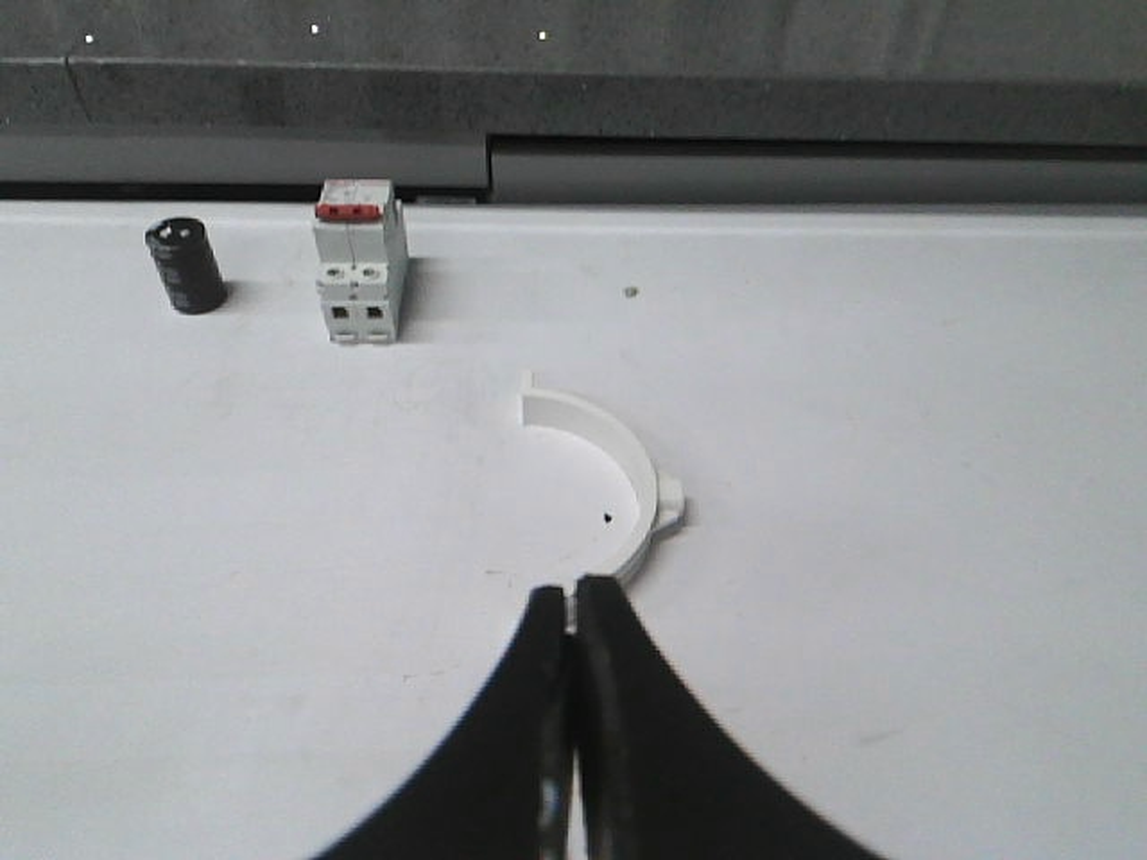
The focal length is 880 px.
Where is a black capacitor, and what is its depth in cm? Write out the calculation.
Pixel: (176, 240)
Endpoints: (169, 218), (202, 313)
Size in pixels = sqrt((202 - 169)**2 + (313 - 218)**2) = 101 px
Physical size ~ 5.2 cm
Distance from the camera = focal length * physical size / size in pixels = 880 * 5.2 / 101 = 45.3 cm
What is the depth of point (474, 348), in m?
0.476
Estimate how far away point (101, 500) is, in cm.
39.9
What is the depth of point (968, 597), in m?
0.376
